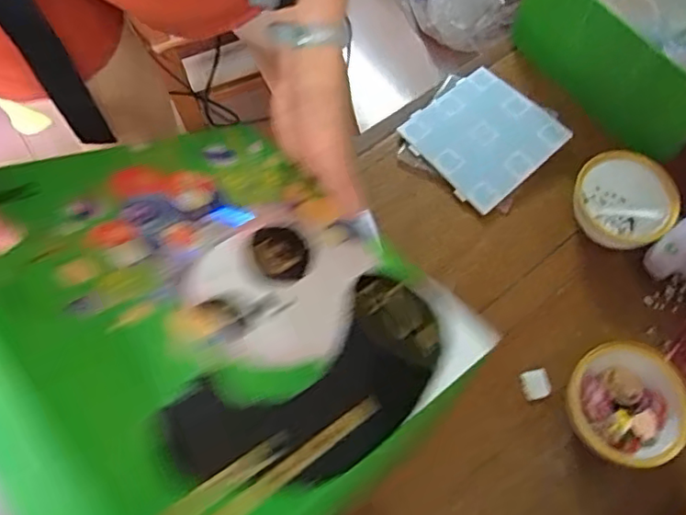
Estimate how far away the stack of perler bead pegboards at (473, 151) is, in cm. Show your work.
Edges: (441, 88), (530, 178)
Real span ~ 14.3 cm
Span in pixels = sqrt((530 - 441)**2 + (178 - 88)**2) = 127 px
Focal length ~ 590 px
Distance = focal length * real span / span in pixels = 590 * 14.3 / 127 = 66.4 cm
